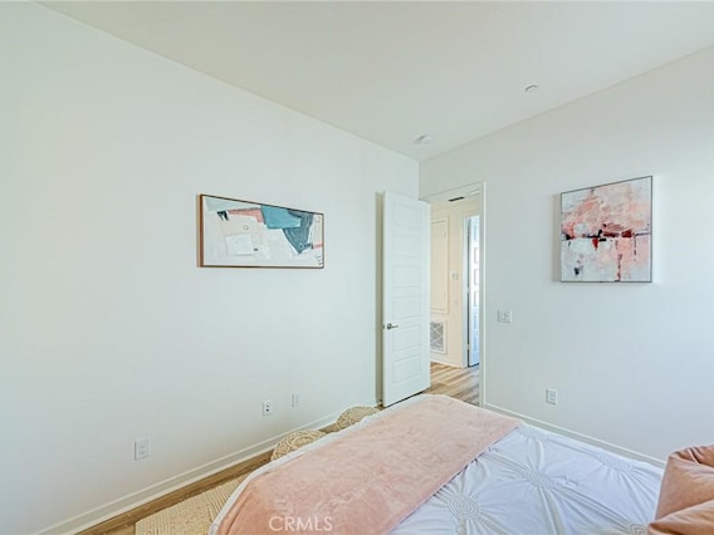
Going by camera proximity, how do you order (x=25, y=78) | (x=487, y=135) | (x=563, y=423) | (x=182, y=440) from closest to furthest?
(x=25, y=78) → (x=182, y=440) → (x=563, y=423) → (x=487, y=135)

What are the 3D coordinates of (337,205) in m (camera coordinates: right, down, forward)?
(-0.18, -0.58, 3.03)

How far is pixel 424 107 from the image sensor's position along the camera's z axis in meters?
2.62

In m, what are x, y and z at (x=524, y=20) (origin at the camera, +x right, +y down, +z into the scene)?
(0.90, -1.32, 1.70)

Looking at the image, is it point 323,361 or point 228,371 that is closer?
point 228,371

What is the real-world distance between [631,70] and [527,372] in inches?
93.7

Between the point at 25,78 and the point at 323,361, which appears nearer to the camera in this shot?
the point at 25,78

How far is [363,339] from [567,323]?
5.88 ft

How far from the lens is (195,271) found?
219cm

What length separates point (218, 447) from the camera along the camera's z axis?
89.9 inches

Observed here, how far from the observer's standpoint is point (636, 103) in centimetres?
219

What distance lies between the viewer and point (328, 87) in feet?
7.77

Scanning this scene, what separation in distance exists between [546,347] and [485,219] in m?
1.27

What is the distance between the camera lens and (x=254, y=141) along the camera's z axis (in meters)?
2.48

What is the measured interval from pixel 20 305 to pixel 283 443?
1.58 metres

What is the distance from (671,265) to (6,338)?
3.77 m

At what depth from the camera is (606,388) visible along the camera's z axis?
7.64 feet

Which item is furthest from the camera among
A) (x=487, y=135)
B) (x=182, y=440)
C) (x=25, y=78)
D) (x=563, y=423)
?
(x=487, y=135)

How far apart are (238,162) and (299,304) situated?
119 cm

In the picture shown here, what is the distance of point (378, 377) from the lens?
11.1 feet

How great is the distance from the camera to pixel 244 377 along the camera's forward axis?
241cm

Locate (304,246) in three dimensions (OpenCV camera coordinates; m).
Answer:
(-0.43, -0.17, 2.75)

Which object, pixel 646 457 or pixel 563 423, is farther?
pixel 563 423
